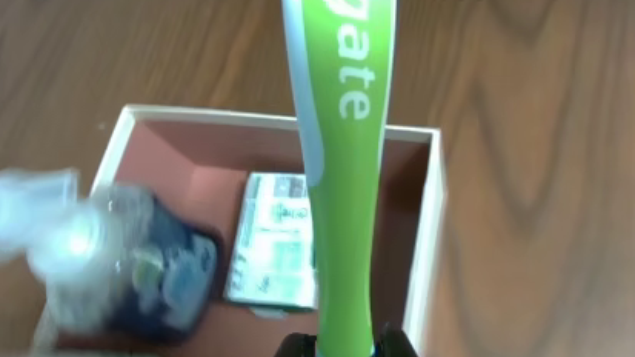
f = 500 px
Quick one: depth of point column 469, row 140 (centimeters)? I'd say 33.9cm.
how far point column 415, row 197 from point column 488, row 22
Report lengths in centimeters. Estimated: 15.0cm.
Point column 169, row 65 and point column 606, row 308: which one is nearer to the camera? It's point column 606, row 308.
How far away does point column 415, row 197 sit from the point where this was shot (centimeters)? Estimated at 32.9cm.
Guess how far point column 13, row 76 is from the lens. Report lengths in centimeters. 48.8cm from the camera.
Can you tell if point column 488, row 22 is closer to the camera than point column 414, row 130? No.
